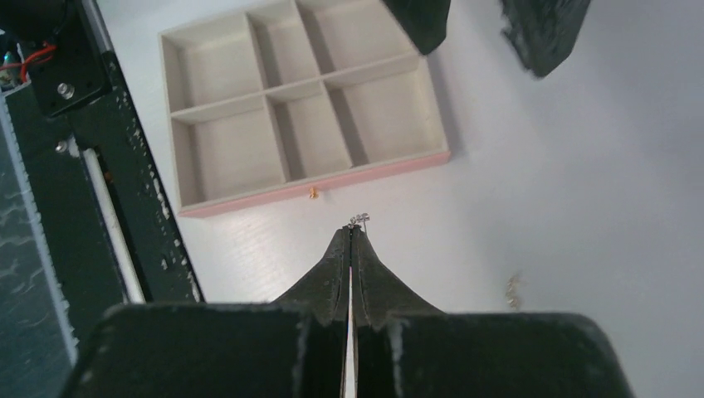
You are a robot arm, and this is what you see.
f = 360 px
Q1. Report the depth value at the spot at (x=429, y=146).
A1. about 291 millimetres

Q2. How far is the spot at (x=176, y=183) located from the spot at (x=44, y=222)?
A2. about 152 millimetres

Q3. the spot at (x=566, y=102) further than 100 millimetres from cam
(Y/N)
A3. Y

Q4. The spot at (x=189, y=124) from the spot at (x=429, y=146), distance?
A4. about 211 millimetres

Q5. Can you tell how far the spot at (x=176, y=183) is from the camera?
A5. about 291 millimetres

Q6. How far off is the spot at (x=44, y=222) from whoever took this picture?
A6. about 329 millimetres

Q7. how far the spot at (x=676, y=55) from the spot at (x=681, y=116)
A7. about 50 millimetres

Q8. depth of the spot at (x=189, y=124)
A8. about 318 millimetres

